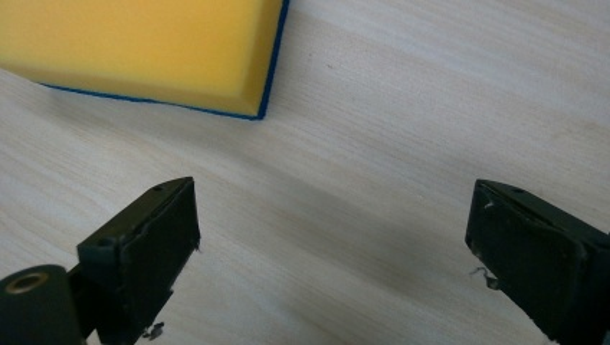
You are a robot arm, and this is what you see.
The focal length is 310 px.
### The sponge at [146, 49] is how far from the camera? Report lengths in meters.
roughly 0.108 meters

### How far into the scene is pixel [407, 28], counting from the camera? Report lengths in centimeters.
roughly 13.3 centimeters

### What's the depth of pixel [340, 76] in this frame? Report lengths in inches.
roughly 5.3 inches

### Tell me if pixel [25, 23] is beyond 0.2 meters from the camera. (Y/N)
N

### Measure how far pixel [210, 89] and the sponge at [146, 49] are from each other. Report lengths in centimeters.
roughly 2.8 centimeters

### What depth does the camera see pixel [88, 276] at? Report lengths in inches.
roughly 2.3 inches

